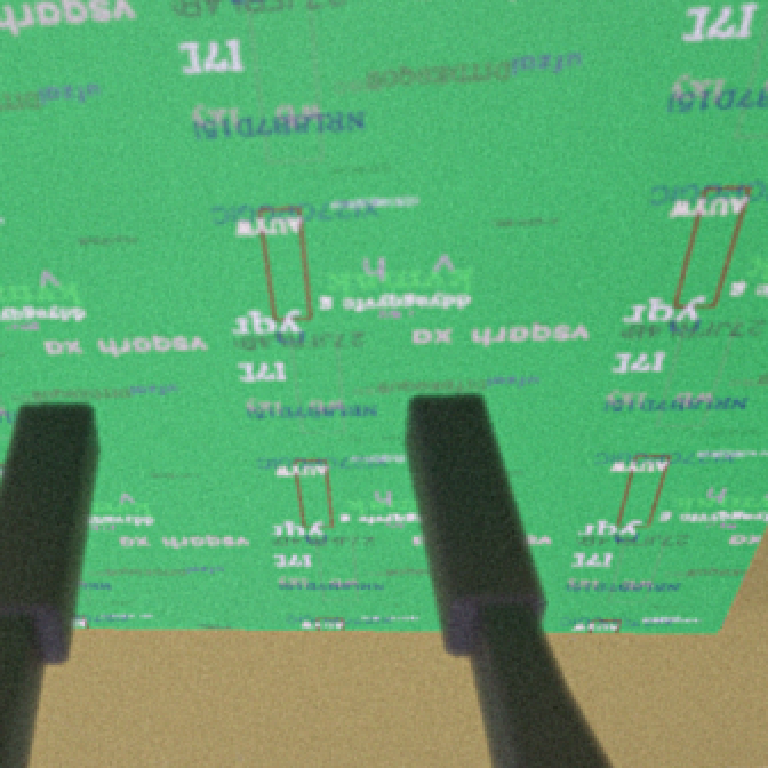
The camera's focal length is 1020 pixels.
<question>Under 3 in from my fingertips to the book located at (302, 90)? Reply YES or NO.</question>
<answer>YES</answer>
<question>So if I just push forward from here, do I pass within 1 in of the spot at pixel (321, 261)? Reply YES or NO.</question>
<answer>YES</answer>
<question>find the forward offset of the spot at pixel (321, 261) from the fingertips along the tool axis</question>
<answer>1.7 in</answer>
